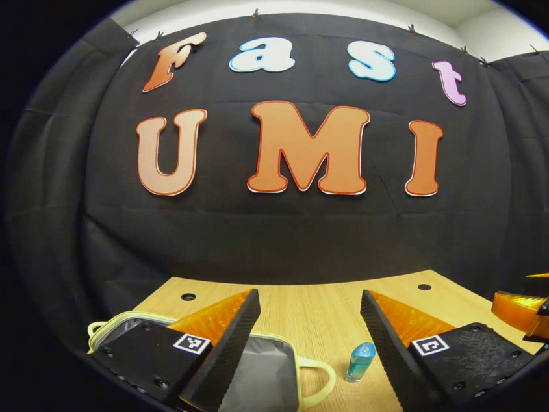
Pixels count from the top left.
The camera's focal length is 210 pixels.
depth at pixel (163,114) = 642 mm
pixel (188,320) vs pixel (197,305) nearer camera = pixel (188,320)
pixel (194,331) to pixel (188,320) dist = 12 mm
